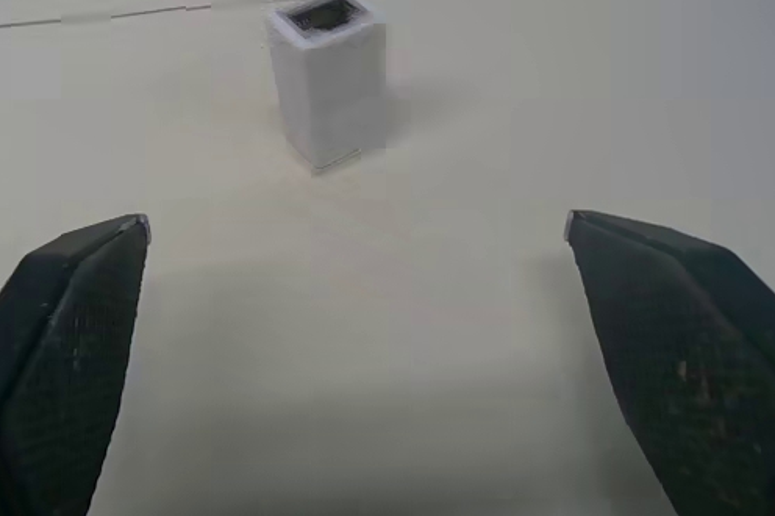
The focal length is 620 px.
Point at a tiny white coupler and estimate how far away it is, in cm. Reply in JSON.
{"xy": [330, 39], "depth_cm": 12.4}
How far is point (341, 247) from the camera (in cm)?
13.2
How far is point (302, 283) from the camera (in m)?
0.124
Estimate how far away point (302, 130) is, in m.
0.141
